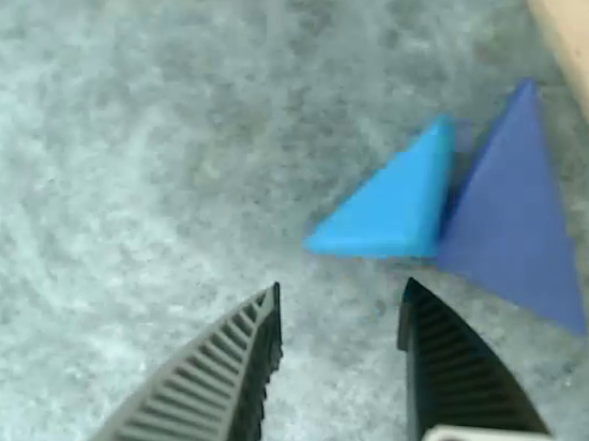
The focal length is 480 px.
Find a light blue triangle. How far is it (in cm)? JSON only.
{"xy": [391, 218], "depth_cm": 11.3}
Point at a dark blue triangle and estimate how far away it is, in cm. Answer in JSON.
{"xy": [504, 240], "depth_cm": 12.1}
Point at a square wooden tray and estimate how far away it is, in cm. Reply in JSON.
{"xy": [567, 8], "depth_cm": 10.2}
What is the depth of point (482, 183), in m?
0.117
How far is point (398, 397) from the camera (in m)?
0.147
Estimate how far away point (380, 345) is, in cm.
14.1
